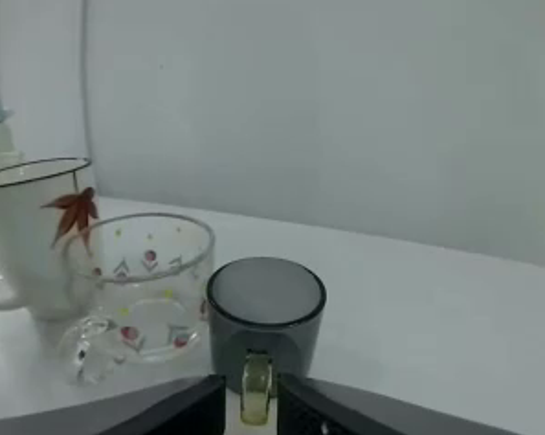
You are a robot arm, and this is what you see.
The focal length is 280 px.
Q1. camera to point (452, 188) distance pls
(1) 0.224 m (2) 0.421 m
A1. 2

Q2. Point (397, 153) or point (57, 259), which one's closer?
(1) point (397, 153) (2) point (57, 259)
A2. 2

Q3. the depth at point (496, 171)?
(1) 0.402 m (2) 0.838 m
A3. 1

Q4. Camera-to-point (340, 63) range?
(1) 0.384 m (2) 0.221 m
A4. 1

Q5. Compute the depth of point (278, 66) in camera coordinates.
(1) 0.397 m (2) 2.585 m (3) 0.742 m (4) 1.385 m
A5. 1

